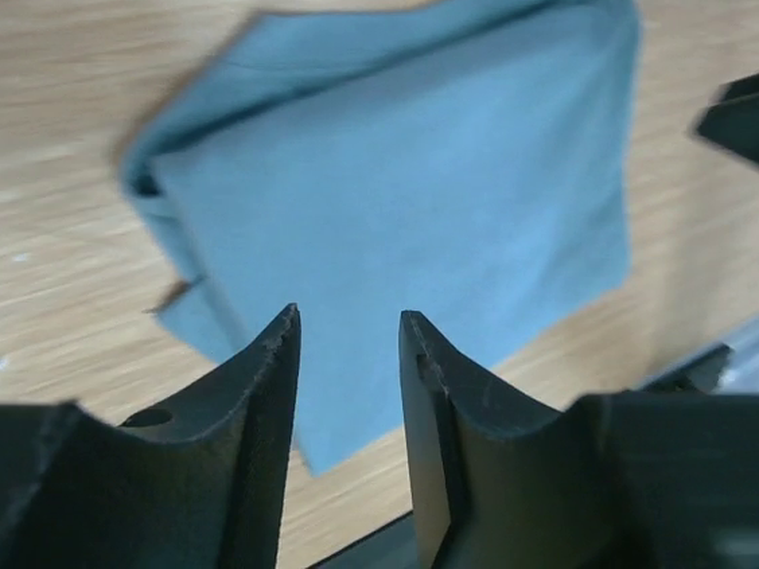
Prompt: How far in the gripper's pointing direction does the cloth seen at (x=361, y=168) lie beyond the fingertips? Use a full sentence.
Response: The forward distance from the fingertips along the approach axis to the cloth seen at (x=361, y=168) is 9.8 cm.

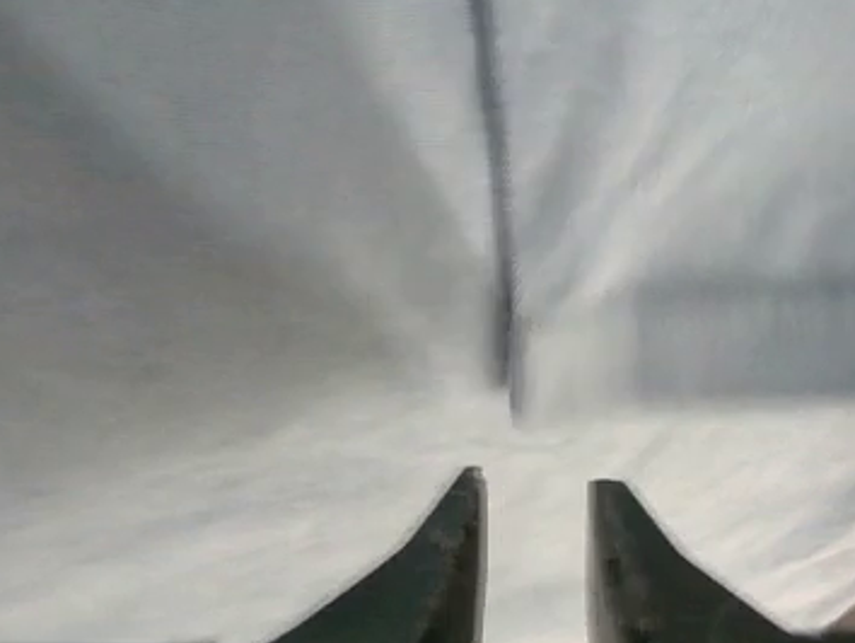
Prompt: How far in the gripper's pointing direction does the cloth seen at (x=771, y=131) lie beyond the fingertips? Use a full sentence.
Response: The forward distance from the fingertips along the approach axis to the cloth seen at (x=771, y=131) is 6.0 cm.

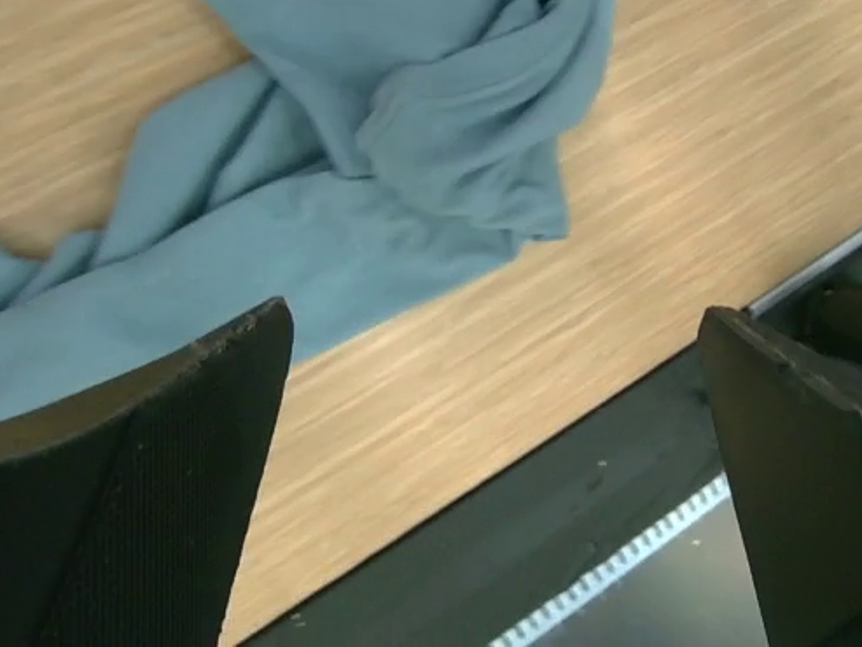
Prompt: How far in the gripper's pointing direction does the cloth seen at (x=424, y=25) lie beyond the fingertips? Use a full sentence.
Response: The forward distance from the fingertips along the approach axis to the cloth seen at (x=424, y=25) is 23.9 cm.

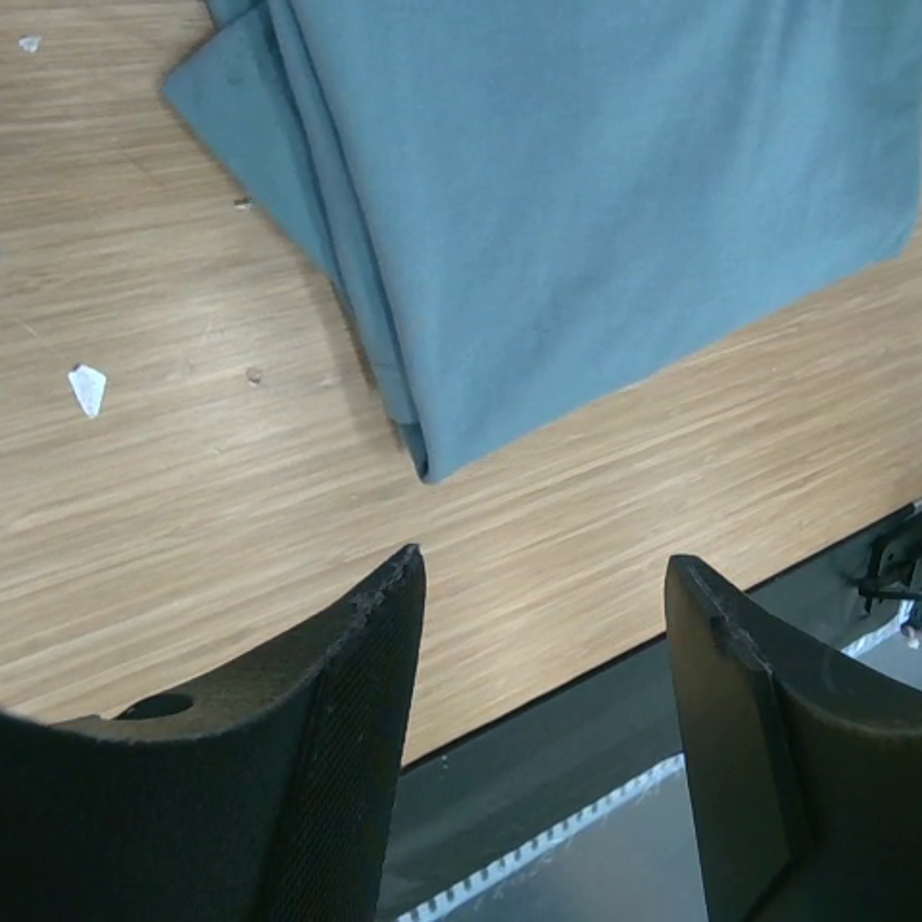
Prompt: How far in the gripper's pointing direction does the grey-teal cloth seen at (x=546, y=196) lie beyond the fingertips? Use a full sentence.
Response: The forward distance from the fingertips along the approach axis to the grey-teal cloth seen at (x=546, y=196) is 14.1 cm.

